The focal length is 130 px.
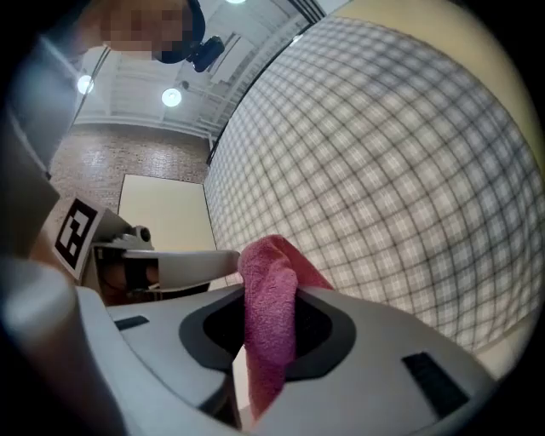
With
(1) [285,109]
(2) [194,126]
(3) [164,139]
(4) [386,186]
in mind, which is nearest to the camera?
(4) [386,186]

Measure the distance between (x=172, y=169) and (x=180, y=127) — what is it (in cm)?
190.6

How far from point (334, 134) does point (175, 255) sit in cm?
50.6

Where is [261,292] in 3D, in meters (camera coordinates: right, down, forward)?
(-0.008, 0.054, 0.087)

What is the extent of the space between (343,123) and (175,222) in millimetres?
1362

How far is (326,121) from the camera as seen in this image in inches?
14.80

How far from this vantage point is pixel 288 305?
0.080m

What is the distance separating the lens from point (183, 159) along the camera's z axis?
2.885 metres

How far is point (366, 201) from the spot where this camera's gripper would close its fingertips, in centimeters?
36.5

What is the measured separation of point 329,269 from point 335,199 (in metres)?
0.235

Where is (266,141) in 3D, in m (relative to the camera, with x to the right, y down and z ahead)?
(-0.027, -0.383, 0.583)

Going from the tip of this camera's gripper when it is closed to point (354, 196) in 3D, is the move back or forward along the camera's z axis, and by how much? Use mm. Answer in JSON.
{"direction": "forward", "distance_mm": 236}

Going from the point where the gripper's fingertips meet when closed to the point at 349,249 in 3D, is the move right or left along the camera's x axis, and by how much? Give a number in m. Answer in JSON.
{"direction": "right", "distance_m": 0.245}

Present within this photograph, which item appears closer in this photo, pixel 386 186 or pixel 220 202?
pixel 386 186

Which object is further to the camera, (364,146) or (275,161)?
(275,161)

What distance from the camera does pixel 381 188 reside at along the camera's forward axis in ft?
0.946

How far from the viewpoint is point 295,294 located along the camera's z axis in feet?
0.289

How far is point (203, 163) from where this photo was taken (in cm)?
328.5

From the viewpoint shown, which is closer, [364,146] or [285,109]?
[364,146]

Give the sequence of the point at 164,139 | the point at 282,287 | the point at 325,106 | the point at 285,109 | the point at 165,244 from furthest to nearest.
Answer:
the point at 164,139, the point at 165,244, the point at 285,109, the point at 325,106, the point at 282,287

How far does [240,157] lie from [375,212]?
75.6cm

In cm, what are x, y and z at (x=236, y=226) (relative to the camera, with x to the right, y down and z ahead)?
(-24.0, 5.3, 83.5)

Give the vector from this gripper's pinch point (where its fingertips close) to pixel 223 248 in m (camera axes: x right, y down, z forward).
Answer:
(-0.409, 0.196, 0.936)

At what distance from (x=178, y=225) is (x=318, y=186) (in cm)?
120.1

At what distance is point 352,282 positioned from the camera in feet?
1.137

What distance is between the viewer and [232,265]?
117 millimetres

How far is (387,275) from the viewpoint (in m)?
0.278
